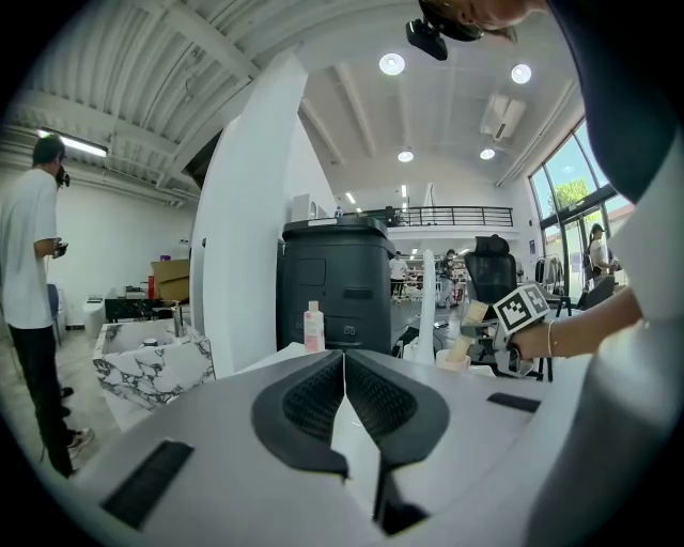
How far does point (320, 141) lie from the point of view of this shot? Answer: About 481.2 centimetres
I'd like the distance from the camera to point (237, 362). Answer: About 48.7 centimetres
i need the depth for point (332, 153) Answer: About 534.2 centimetres
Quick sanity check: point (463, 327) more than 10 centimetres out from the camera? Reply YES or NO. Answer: YES
